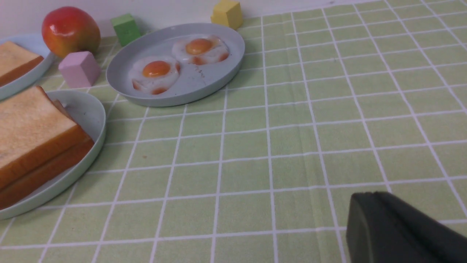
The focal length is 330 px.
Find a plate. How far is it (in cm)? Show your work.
Location: (201, 79)
Edge pixels: (110, 85), (244, 44)
Span in the image = √((244 − 110)² + (85 − 44)²) = 140 px
Actual span ≈ 18.1 cm
Distance = focal length × actual span ÷ span in the image = 330 × 18.1 ÷ 140 = 42.7 cm
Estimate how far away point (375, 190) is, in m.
0.271
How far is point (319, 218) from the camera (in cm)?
26.1
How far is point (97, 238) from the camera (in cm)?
28.0
